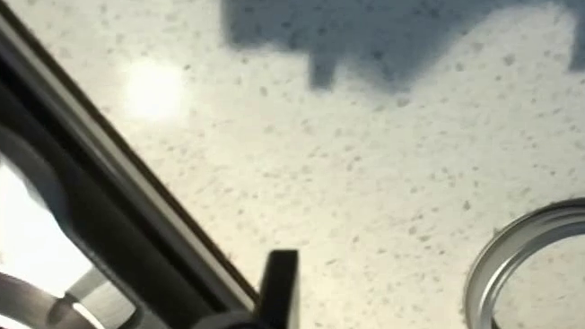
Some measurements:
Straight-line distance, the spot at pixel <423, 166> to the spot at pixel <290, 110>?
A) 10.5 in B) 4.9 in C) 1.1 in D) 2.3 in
D) 2.3 in

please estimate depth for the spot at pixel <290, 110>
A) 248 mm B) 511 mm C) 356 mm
A) 248 mm

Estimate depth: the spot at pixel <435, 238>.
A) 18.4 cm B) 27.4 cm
B) 27.4 cm

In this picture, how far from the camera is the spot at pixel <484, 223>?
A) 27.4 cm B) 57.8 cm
A) 27.4 cm

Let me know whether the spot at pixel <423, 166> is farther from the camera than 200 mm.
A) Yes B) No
A) Yes

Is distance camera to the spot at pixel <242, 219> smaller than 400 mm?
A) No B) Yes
B) Yes

